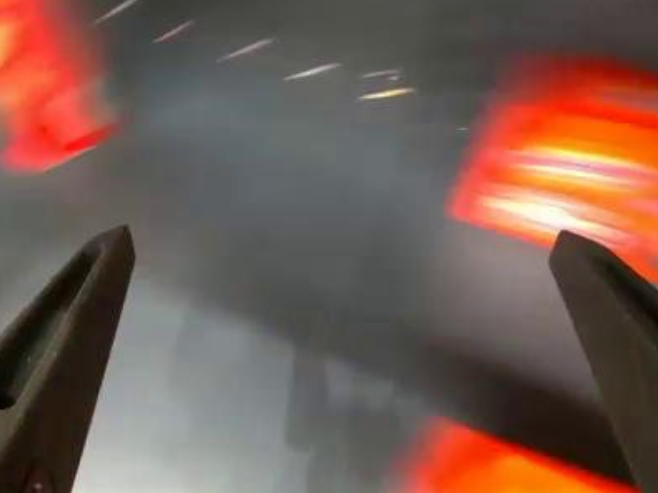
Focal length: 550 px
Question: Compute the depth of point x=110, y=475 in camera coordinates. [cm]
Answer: Depth: 27.8 centimeters.

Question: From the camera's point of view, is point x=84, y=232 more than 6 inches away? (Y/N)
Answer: Y

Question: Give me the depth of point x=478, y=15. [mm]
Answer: About 327 millimeters from the camera.

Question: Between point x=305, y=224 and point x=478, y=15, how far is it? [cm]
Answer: It comes to 15.9 centimeters.

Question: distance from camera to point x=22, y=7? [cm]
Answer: It's roughly 29.5 centimeters from the lens.

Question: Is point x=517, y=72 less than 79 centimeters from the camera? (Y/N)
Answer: Y

